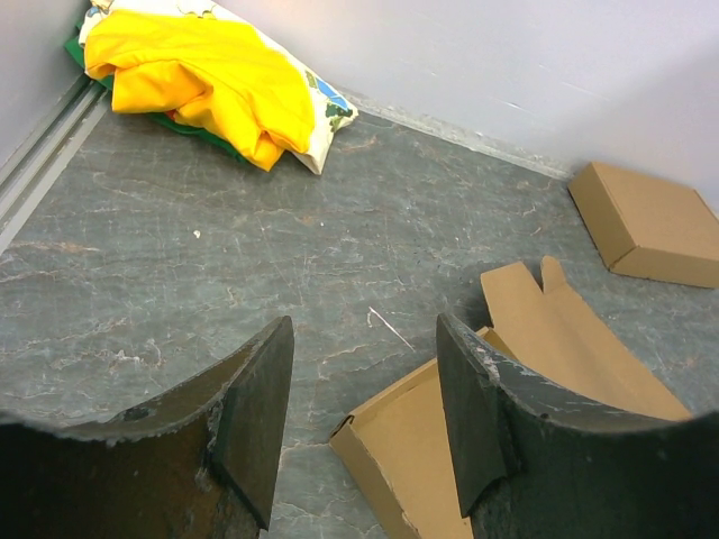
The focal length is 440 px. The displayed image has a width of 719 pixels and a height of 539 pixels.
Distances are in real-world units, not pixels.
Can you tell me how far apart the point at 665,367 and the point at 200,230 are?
62.4 centimetres

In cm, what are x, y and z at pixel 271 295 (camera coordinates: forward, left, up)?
(45.1, 9.8, -2.8)

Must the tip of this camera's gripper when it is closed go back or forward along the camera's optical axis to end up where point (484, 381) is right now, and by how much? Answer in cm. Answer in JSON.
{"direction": "back", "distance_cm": 6.0}

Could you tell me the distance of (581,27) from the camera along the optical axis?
59.7 cm

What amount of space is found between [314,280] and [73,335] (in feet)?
0.74

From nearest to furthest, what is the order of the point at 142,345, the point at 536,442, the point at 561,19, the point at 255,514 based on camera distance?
the point at 536,442 < the point at 255,514 < the point at 142,345 < the point at 561,19

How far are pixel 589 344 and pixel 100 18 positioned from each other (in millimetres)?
749

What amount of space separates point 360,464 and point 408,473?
0.198ft

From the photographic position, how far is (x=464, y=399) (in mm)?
105

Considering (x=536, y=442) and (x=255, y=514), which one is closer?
(x=536, y=442)

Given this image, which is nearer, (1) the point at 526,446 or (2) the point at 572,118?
(1) the point at 526,446

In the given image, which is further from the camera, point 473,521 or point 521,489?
point 473,521

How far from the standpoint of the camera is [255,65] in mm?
519

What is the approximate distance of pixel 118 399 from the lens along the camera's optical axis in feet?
1.14

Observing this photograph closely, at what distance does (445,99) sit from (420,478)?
0.55m

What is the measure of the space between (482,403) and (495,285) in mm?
429

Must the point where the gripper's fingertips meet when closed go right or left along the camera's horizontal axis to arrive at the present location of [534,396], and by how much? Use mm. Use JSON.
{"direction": "right", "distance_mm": 33}

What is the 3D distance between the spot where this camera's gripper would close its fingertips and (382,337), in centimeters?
32.3

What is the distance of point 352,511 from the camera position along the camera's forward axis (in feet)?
1.18

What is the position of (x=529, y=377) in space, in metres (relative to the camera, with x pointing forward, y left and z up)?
(0.092, -0.034, -0.023)

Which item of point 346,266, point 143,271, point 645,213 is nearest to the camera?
point 143,271

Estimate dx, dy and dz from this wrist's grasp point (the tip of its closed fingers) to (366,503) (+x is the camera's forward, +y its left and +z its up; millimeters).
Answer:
(217, -3, -178)

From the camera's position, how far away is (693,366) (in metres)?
0.61

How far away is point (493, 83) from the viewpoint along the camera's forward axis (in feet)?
2.18

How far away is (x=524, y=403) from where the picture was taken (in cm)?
7.6

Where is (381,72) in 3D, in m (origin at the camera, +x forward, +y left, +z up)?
(0.660, -0.023, 0.297)

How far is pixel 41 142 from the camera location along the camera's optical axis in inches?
18.29
